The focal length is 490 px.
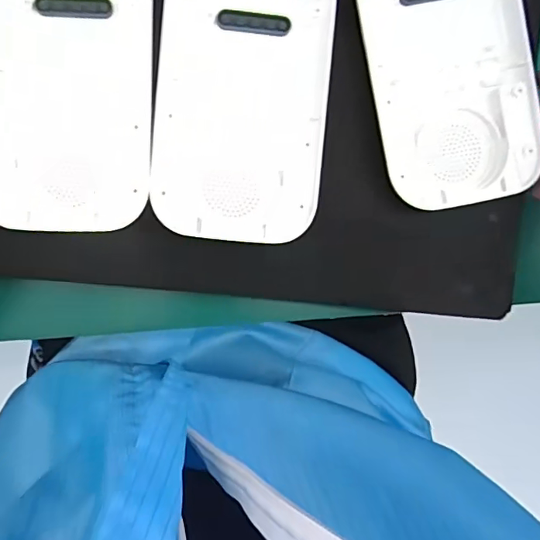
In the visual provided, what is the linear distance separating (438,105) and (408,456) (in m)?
0.206

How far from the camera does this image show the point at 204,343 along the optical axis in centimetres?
39.5

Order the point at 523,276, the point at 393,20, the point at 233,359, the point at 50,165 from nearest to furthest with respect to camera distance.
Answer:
the point at 50,165 < the point at 393,20 < the point at 233,359 < the point at 523,276

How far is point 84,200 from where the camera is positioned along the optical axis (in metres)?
0.269

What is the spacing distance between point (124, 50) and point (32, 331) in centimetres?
24.0

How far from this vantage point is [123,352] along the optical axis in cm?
37.5

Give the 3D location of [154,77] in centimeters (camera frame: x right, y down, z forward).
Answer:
(-6.5, -10.9, 27.2)

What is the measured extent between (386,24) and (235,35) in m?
0.092

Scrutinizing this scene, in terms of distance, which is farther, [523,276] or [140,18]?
[523,276]

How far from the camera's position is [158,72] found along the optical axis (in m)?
0.272

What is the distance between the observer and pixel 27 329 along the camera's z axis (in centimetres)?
38.7

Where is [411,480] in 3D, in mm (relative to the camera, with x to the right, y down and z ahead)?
(65, 98, 237)

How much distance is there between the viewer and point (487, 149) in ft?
1.033

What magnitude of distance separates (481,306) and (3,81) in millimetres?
316

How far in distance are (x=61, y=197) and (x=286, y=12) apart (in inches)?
6.68

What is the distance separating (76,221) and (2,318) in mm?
163

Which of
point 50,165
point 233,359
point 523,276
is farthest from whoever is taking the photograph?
point 523,276

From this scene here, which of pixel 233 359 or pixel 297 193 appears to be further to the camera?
pixel 233 359

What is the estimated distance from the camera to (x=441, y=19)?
0.314 meters

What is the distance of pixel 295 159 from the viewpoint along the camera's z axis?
289 millimetres

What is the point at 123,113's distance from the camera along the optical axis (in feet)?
0.891

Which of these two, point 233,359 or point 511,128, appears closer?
point 511,128

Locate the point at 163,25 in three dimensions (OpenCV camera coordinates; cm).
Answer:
(-6.0, -13.8, 27.3)
